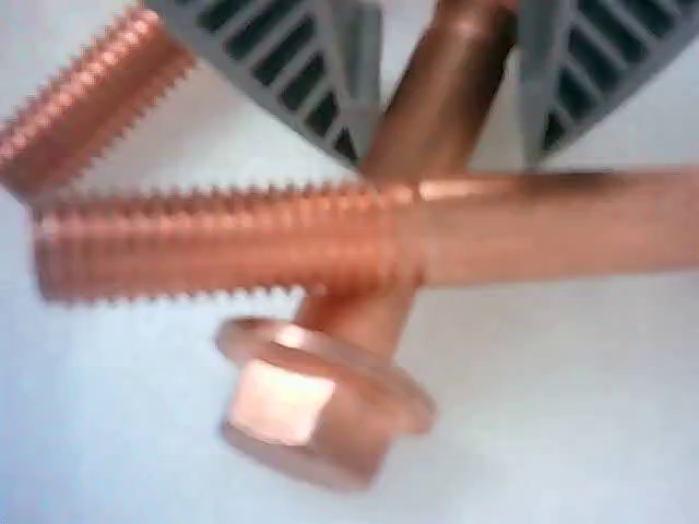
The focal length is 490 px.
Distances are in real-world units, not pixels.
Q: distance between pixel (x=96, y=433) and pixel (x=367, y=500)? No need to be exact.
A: 8 cm.
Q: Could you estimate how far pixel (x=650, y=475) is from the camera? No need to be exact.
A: 15 cm.
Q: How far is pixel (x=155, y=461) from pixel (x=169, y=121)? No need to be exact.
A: 10 cm.
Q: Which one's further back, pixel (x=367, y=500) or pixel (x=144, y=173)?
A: Pixel (x=367, y=500).
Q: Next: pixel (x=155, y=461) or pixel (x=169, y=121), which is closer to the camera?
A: Pixel (x=169, y=121).
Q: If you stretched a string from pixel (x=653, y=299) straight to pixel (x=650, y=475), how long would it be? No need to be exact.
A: 6 cm.
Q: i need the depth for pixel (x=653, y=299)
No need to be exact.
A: 13 cm.
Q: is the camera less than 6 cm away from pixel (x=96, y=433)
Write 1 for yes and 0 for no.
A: 0
